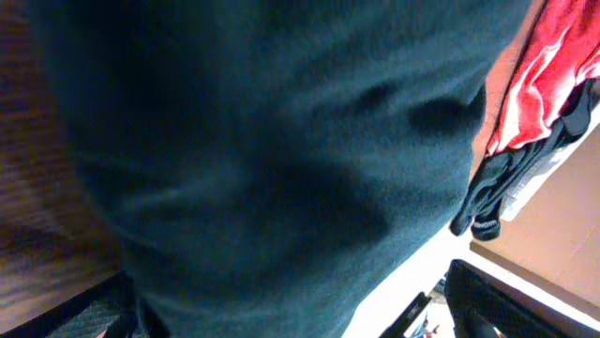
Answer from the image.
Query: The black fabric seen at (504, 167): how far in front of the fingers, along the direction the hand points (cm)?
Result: 30.8 centimeters
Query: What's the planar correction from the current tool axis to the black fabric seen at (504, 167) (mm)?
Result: 283 millimeters to the right, 110 millimeters down
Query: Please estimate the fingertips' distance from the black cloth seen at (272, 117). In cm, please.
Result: 5.1 centimeters
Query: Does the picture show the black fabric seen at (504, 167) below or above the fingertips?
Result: above
